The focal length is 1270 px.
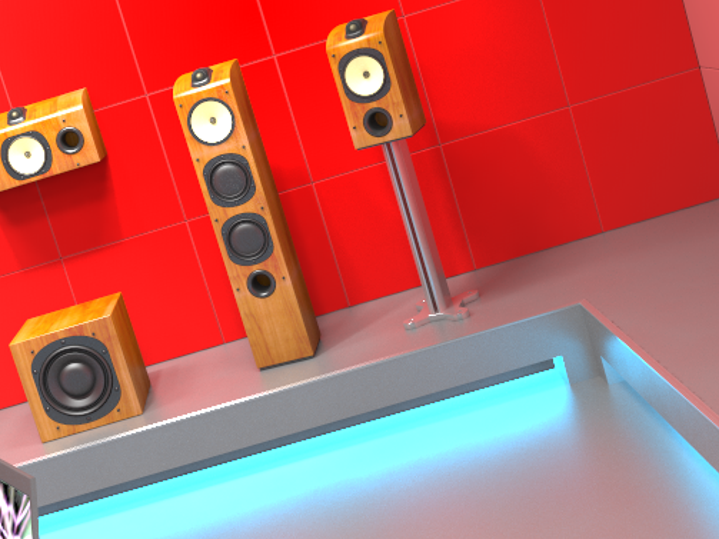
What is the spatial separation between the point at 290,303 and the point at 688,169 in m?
1.65

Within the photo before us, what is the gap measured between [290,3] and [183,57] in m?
0.45

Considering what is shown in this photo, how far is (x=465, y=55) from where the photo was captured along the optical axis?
4726 millimetres

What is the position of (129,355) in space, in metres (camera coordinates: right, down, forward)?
(-0.79, 0.30, 4.33)

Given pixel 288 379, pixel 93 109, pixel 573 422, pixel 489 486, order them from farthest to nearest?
pixel 93 109, pixel 288 379, pixel 573 422, pixel 489 486

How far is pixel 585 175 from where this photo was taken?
15.9 feet

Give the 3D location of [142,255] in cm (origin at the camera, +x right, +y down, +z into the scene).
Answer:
(-83, -5, 478)

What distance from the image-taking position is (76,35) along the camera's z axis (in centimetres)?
459

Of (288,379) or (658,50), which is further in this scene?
(658,50)

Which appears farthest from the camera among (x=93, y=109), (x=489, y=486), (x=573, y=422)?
(x=93, y=109)

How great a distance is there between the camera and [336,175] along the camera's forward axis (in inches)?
188

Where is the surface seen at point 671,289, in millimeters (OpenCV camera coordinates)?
(949, 57, 4006)

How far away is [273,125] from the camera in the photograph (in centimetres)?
472

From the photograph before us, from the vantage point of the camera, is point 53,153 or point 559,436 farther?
point 53,153

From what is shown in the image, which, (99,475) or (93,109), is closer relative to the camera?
(99,475)

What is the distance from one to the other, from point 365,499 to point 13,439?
140 cm

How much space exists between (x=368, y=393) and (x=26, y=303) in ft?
4.83

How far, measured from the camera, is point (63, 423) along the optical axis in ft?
14.0

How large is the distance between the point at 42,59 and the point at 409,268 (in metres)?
1.59

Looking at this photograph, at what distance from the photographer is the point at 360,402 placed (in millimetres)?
4138

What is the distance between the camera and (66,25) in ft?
15.0

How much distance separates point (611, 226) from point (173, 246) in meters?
1.66

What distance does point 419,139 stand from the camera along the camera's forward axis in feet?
15.7
